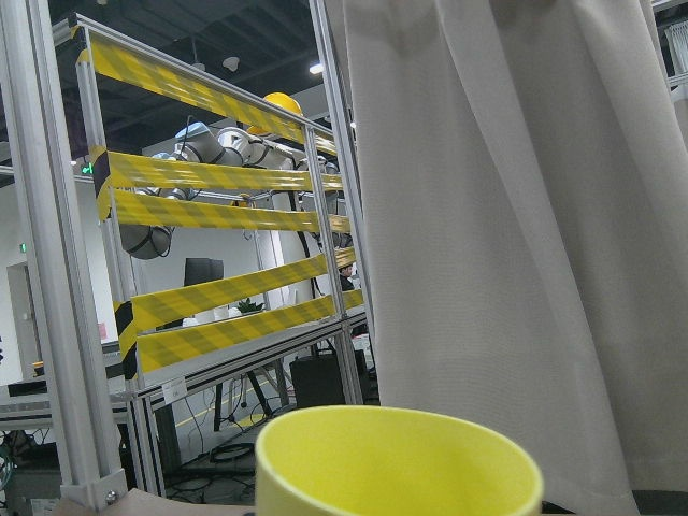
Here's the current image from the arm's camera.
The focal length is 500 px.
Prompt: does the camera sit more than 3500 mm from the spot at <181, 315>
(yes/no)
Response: No

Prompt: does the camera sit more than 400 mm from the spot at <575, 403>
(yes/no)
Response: Yes

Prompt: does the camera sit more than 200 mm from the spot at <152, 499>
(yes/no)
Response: Yes

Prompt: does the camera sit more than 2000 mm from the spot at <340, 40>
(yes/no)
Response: No

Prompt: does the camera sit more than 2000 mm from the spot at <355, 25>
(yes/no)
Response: No

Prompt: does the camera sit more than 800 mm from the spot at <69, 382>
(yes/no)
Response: No

